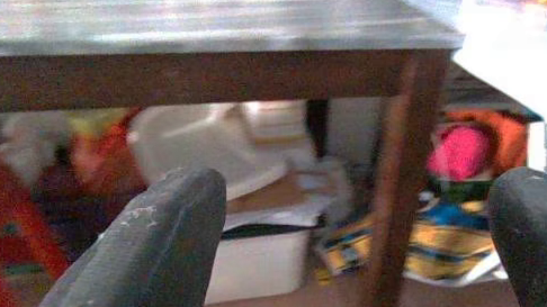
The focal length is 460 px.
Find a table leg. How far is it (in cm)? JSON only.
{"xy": [411, 113], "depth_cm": 68.2}
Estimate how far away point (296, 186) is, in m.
1.080
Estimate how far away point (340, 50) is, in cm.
59.2
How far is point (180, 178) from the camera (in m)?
0.091
